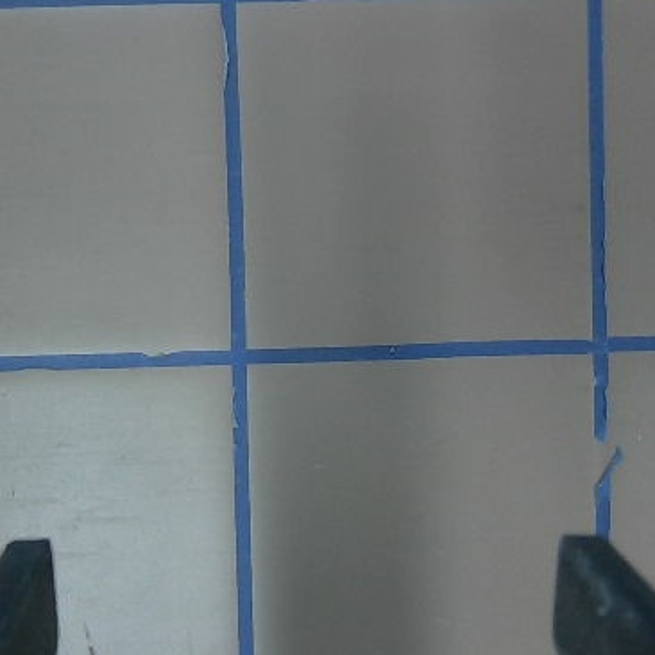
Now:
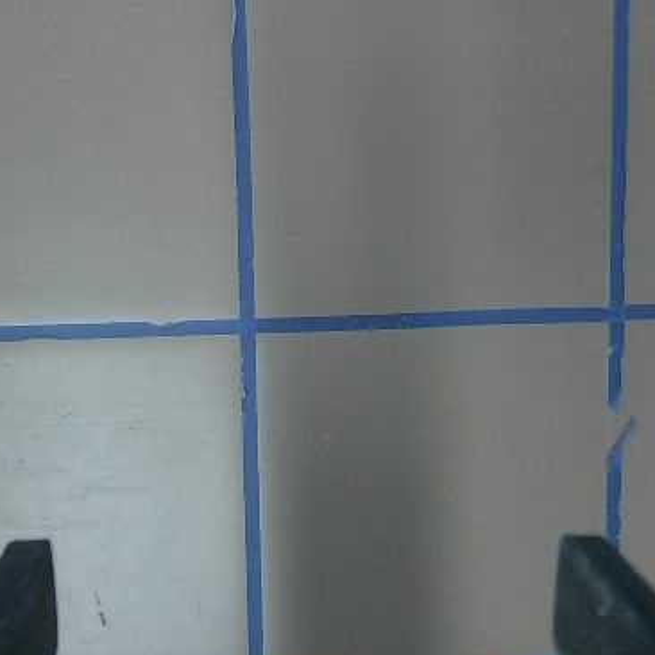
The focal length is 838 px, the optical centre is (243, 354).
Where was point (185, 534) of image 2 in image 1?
[176, 565]
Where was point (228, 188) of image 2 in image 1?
[220, 223]
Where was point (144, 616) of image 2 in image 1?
[133, 650]
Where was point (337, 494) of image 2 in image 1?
[328, 525]
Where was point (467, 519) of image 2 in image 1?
[458, 551]
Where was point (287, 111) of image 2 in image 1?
[277, 150]
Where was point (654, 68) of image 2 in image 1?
[628, 111]
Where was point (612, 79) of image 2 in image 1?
[589, 121]
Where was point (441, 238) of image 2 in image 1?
[427, 272]
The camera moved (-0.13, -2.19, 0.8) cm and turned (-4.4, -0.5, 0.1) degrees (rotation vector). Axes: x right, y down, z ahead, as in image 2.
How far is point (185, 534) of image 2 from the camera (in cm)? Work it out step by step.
Match in image 1: (176, 565)
Lens distortion: small
With the camera's turn undone = (176, 565) rotated by (4.4, 0.5, -0.1) degrees = (185, 498)
Disparity in y = 498 − 534 = -36 px
Pixels from centre = 498 − 354 = 144 px
Depth = (focal length × move down − pixels from centre × move ahead) / disparity = (838 × (-2.19) − 144 × 0.8) / (-36) = (-1835.22 − 115.2) / (-36) = -1950.42 / (-36) = 54.2 cm
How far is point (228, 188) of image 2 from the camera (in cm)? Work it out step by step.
Match in image 1: (220, 223)
Lens distortion: small
With the camera's turn undone = (220, 223) rotated by (4.4, 0.5, -0.1) degrees = (227, 156)
Disparity in y = 156 − 188 = -32 px
Pixels from centre = 156 − 354 = -198 px
Depth = (focal length × move down − pixels from centre × move ahead) / disparity = (838 × (-2.19) − (-198) × 0.8) / (-32) = (-1835.22 − (-158.4)) / (-32) = -1676.82 / (-32) = 52.4 cm
